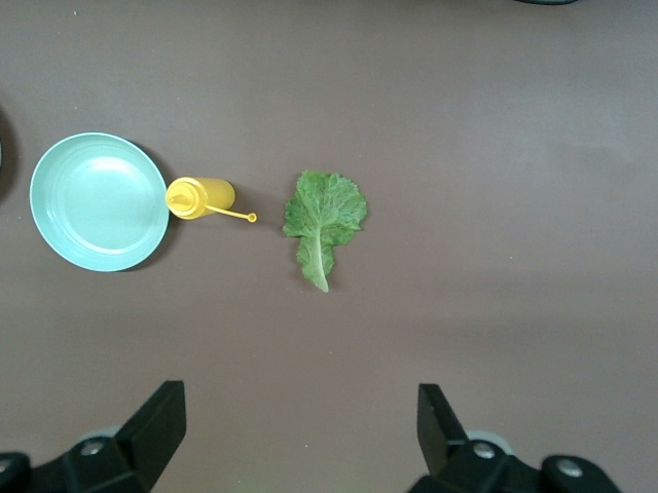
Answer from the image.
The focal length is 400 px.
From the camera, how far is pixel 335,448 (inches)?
I'd say 25.8 inches.

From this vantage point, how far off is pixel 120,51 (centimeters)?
Somewhere near 55.4 centimeters.

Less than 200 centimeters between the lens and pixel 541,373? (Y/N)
Y

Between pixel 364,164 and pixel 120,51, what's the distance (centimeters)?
Roughly 37.8 centimeters in a straight line.

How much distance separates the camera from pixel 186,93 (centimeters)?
Somewhere near 56.3 centimeters.

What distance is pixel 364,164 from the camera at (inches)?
About 22.9 inches from the camera.

